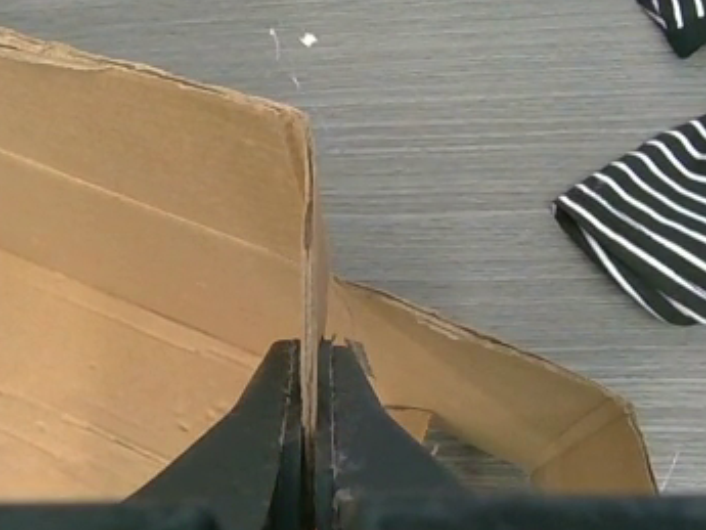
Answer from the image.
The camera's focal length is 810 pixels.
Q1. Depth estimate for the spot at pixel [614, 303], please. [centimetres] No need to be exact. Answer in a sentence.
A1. In this image, the depth of the spot at pixel [614, 303] is roughly 35 cm.

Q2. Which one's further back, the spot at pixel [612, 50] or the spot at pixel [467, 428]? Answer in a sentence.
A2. Between the spot at pixel [612, 50] and the spot at pixel [467, 428], the more distant from the lens is the spot at pixel [612, 50].

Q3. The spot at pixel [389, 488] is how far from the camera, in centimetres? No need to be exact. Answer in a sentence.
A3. Along the camera's viewing axis, the spot at pixel [389, 488] is 8 cm out.

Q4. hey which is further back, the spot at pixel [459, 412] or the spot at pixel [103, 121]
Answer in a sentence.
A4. Of the spot at pixel [459, 412] and the spot at pixel [103, 121], the one farther from the camera is the spot at pixel [459, 412].

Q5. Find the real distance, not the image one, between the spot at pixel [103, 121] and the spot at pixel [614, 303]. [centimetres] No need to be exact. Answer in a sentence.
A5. The spot at pixel [103, 121] and the spot at pixel [614, 303] sit about 25 cm from each other.

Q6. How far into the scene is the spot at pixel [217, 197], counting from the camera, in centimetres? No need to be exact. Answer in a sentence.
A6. The distance from the camera to the spot at pixel [217, 197] is 17 cm.

